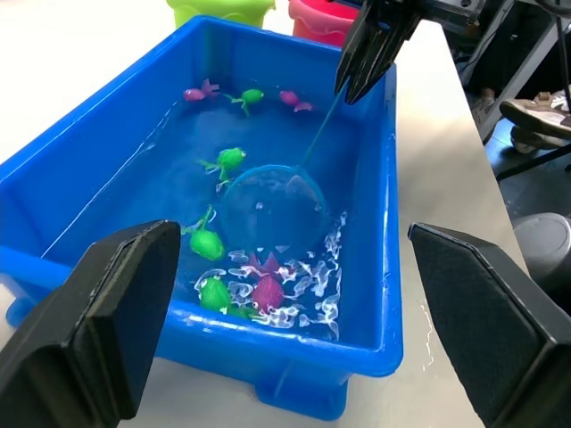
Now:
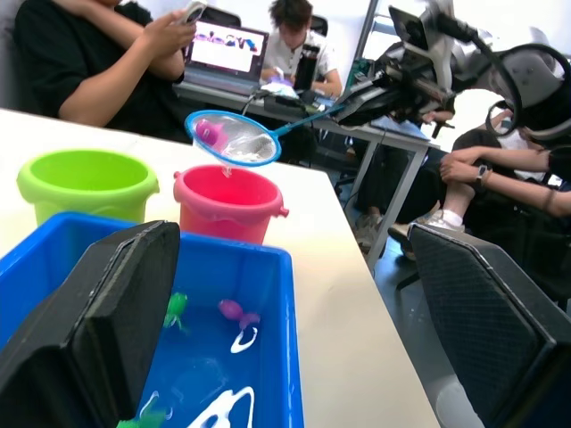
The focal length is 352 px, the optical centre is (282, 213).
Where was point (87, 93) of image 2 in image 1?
out of view
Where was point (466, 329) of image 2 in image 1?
on the gripper
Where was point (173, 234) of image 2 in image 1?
on the gripper
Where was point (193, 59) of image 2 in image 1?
out of view
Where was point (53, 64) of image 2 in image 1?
out of view
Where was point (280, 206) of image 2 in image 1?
hidden
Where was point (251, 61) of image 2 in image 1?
out of view
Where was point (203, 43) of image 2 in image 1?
out of view
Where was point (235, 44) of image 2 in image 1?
out of view
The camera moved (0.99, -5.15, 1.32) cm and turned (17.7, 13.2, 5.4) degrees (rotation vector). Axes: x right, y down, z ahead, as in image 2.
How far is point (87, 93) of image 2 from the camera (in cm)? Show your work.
Same point in image 1: out of view, so can't triangulate
Estimated depth ≈ 83.5 cm
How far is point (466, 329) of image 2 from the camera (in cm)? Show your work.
Same point in image 1: it moves with the camera, so can't triangulate
Estimated depth ≈ 7.4 cm
